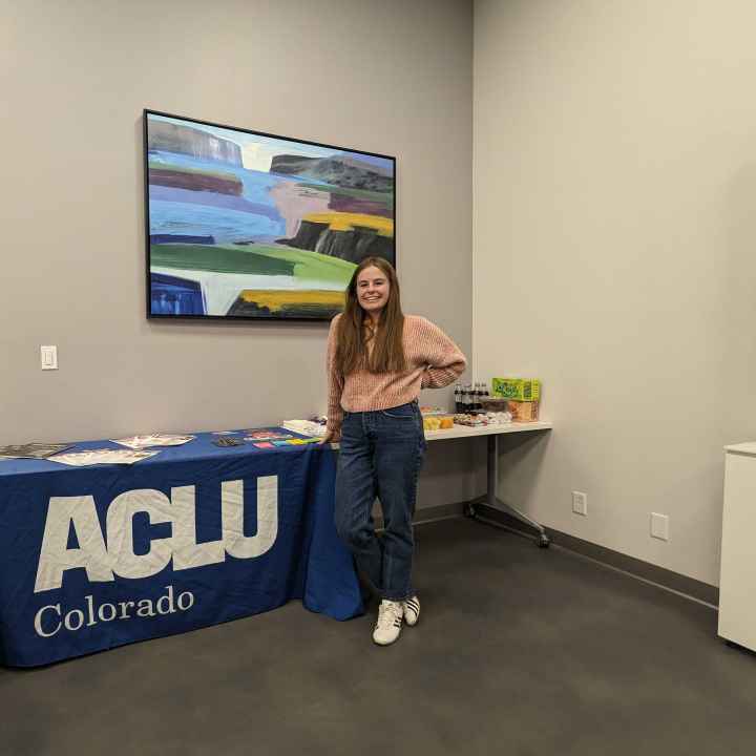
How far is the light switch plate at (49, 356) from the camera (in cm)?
244.3
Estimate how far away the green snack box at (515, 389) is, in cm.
323.3
